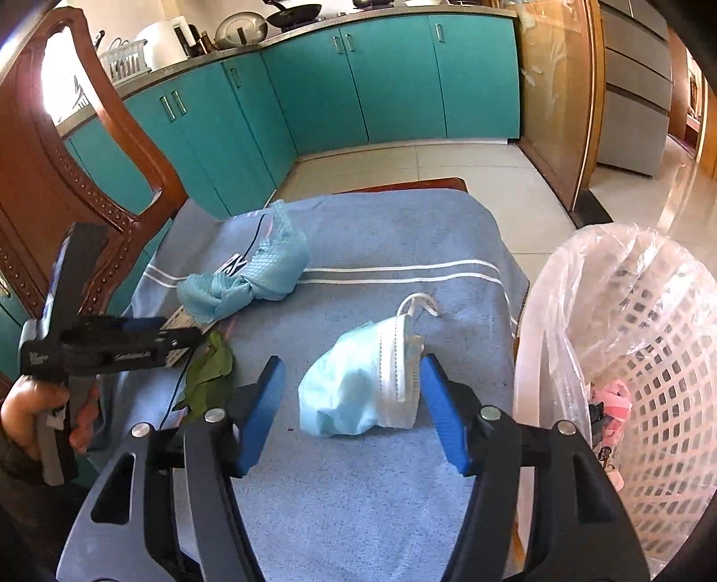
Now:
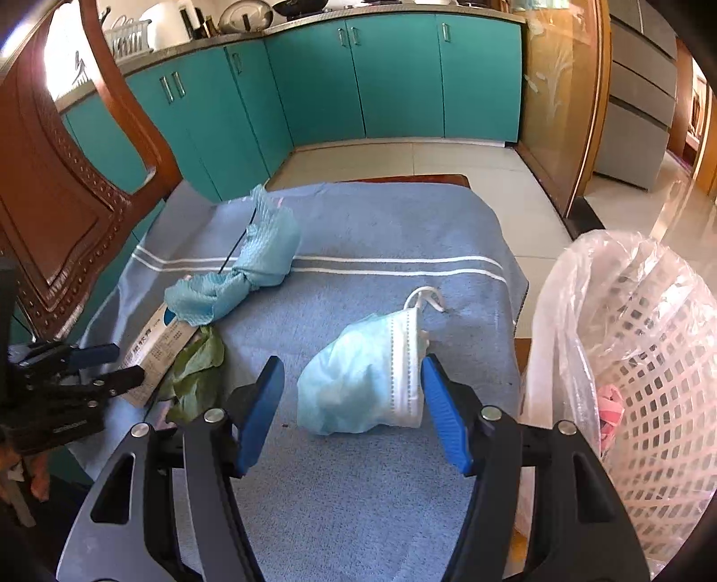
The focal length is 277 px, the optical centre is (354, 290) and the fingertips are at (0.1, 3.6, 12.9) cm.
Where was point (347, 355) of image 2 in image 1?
[342, 362]
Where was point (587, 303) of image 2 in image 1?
[583, 300]
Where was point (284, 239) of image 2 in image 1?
[292, 259]
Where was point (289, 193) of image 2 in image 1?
[291, 207]
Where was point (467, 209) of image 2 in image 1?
[463, 213]
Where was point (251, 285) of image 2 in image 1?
[255, 295]
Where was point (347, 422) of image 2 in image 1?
[344, 425]
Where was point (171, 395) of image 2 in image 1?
[185, 404]
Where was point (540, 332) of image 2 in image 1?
[530, 332]
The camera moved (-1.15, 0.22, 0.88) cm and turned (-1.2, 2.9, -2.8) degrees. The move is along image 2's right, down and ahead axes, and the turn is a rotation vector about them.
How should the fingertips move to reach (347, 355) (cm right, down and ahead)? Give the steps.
Same point in image 1: (342, 362)
Lens distortion: small
Corrected for the turn = (342, 362) rotated by (1.2, -2.9, 2.8) degrees = (325, 355)
Parallax in x = 325 - 347 = -22 px
Pixels from centre = 325 - 354 = -29 px
Depth = (focal length * move right - pixels from centre * move ahead) / parallax = (277 * (-1.15) - (-29) * 0.88) / (-22) = (-318.55 - (-25.52)) / (-22) = -293.03 / (-22) = 13.3 cm
Right of the camera = (x - centre x) * depth / focal length = (347 - 354) * 13.3 / 277 = -0.3 cm
Down from the camera = (y - centre y) * depth / focal length = (355 - 290) * 13.3 / 277 = 3.1 cm
From the fingertips = (right, down, depth) - fingertips = (-0.3, 3.1, 13.3) - (0.1, 3.6, 12.9) = (-0.4, -0.5, 0.4) cm
Would closing now pinch that exact spot? maybe
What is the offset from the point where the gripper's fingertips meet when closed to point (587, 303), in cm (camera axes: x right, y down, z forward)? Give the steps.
Same point in image 1: (583, 300)
Lens distortion: too large to triangulate
Depth by eye ≈ 13.5 cm
Right of the camera ≈ 15.5 cm
Down from the camera ≈ 0.9 cm
From the fingertips = (right, down, depth) - fingertips = (15.5, 0.9, 13.5) - (0.1, 3.6, 12.9) = (15.4, -2.7, 0.6) cm
Would closing now pinch that exact spot? no
